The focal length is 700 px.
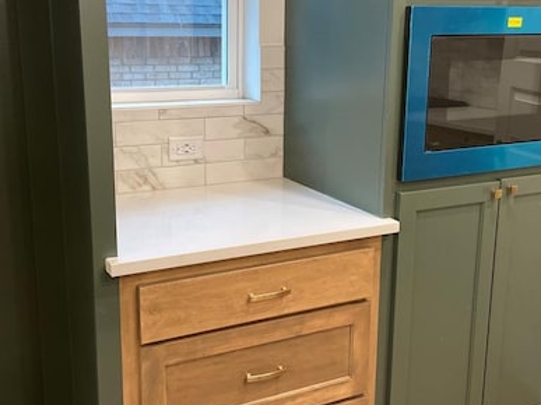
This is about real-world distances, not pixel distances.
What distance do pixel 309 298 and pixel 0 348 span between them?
997 mm

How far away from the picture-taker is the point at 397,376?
81.8 inches

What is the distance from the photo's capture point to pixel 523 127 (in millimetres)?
2094

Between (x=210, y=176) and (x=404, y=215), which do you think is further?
(x=210, y=176)

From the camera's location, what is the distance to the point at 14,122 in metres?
2.02

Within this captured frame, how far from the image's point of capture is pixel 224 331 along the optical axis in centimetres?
178

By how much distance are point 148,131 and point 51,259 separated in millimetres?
493

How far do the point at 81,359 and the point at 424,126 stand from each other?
3.83 feet

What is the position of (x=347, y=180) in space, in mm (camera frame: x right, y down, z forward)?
(229, -65, 2081)

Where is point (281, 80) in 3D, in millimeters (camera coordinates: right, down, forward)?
(38, -416, 2358)

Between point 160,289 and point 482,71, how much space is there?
1.09m

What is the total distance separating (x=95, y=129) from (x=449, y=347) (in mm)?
1256

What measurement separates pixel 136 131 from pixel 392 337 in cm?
100

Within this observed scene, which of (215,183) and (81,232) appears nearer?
(81,232)

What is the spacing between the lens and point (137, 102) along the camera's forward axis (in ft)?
7.48

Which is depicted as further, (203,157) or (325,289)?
(203,157)

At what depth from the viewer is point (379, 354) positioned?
2.05 meters

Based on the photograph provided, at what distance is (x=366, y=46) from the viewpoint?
1.93 metres

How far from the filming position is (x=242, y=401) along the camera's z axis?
1852 mm

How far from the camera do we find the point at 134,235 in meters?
1.80

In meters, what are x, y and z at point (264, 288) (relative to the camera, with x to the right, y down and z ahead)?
(-0.01, 0.22, 1.80)
